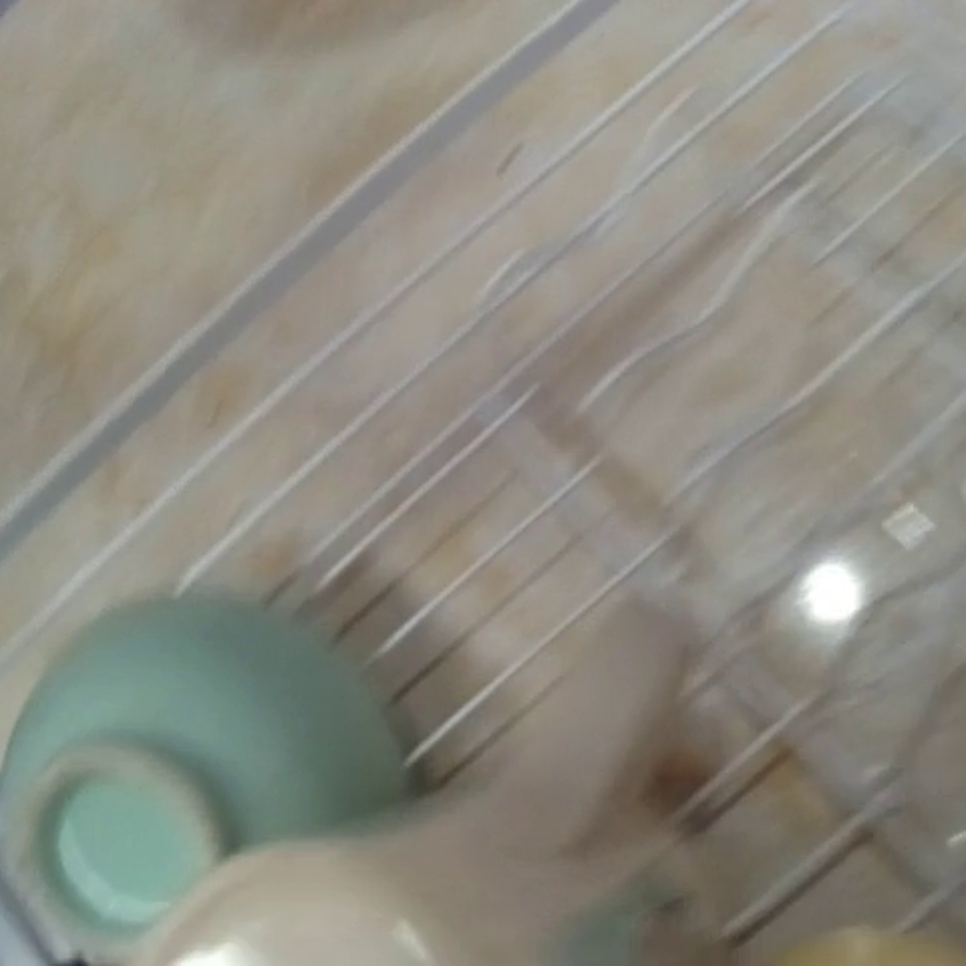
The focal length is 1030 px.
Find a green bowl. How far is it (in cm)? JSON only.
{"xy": [196, 733], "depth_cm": 22.9}
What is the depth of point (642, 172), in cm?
35.4
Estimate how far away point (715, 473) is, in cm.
31.0
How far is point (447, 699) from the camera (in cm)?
30.8
